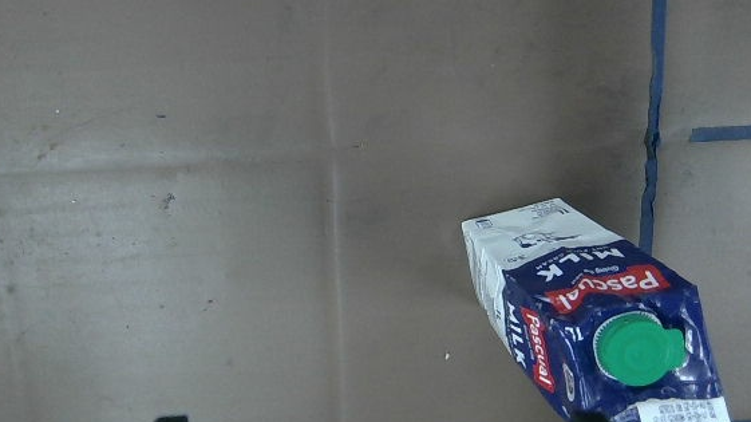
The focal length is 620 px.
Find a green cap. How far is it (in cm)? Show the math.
Location: (637, 351)
Edges: (598, 330), (673, 367)
Size in the image = √((673 - 598)² + (367 - 330)²) = 84 px
Real size ≈ 3.6 cm
Depth = focal length · real size / size in the image = 620 · 3.6 / 84 = 26.6 cm
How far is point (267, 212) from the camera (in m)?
0.460
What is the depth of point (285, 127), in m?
0.448
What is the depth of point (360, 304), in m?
0.476
